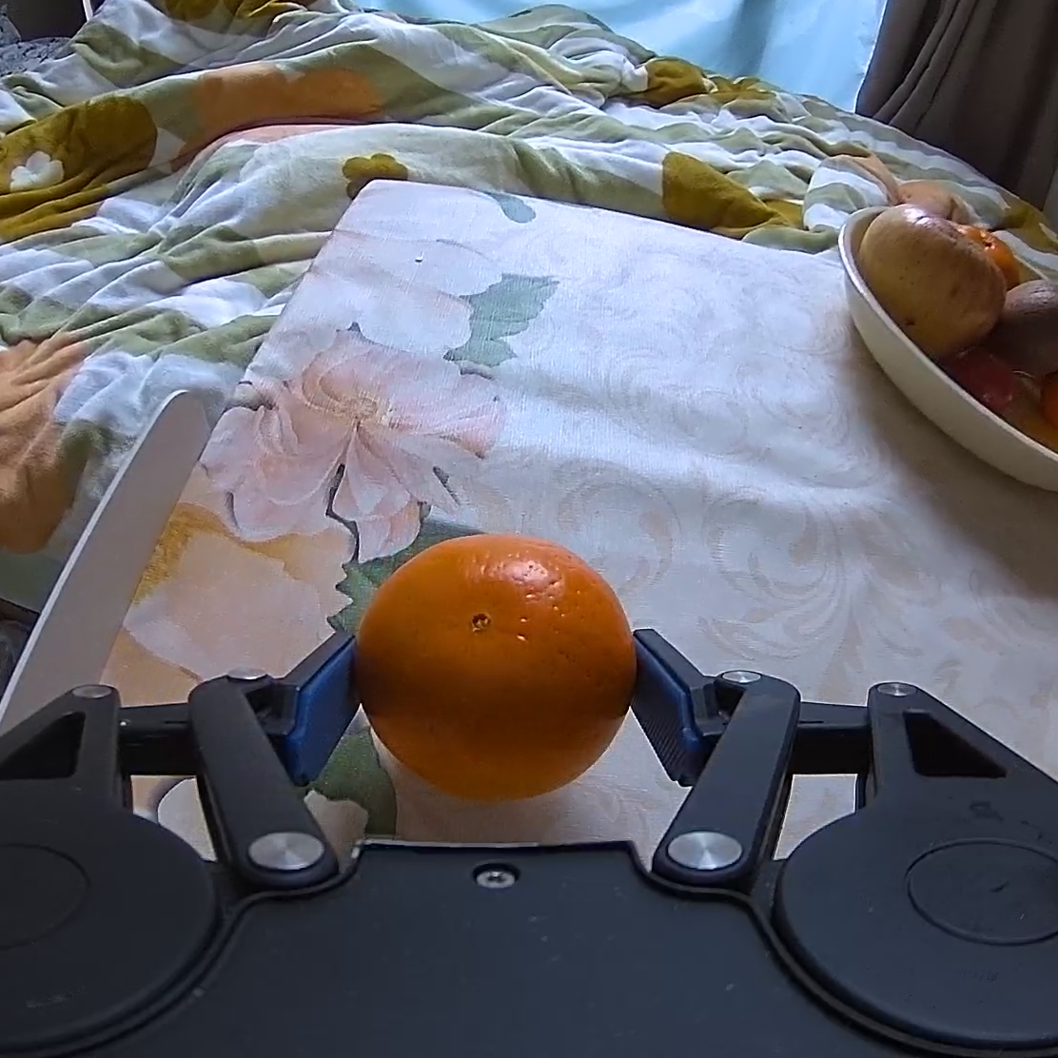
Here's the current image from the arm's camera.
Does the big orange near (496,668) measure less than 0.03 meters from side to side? no
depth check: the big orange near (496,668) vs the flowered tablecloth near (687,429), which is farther the flowered tablecloth
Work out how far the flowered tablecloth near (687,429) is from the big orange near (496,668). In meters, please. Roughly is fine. ~0.15 meters
